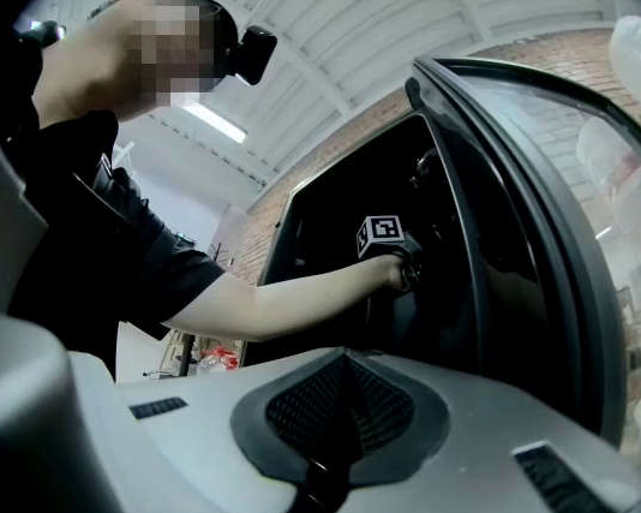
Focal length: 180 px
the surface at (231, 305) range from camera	0.249m
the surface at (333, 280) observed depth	0.291m
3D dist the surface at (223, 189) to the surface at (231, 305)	2.997m
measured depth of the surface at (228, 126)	1.600m
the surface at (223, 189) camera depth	2.654m
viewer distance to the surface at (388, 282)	0.310m
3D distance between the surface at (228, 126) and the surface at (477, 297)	2.306m
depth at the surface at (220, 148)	2.270m
